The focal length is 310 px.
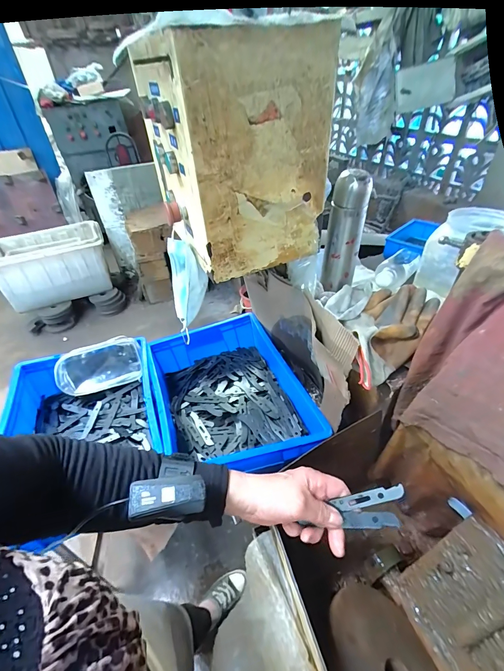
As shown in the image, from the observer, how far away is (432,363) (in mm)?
460

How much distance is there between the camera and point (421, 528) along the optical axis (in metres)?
0.530

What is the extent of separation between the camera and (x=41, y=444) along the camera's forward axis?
0.302m

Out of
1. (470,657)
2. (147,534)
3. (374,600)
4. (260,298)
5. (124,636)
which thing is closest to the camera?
(124,636)

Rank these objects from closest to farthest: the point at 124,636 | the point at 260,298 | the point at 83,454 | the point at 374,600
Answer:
the point at 124,636 < the point at 83,454 < the point at 374,600 < the point at 260,298

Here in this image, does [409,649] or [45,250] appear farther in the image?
[45,250]

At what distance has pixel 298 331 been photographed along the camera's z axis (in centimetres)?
68.2

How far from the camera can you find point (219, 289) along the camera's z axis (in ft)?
7.521

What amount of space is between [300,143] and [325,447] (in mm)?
425

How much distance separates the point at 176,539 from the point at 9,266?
172.0cm

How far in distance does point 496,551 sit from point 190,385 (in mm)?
638

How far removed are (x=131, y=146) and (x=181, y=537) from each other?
7.881ft

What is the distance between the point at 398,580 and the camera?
1.436 ft

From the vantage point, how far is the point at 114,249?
2290 millimetres

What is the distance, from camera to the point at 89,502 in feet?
0.951

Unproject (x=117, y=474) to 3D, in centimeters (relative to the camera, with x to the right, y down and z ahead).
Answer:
(-13.5, 13.9, 31.4)

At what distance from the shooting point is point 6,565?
0.193m

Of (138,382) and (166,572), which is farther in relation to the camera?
(166,572)

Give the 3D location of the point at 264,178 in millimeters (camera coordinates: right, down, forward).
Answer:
(17, -216, 430)

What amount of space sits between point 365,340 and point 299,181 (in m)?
0.259

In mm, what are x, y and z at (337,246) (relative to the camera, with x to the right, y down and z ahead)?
(165, -171, 601)

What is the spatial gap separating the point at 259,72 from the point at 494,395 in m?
0.448
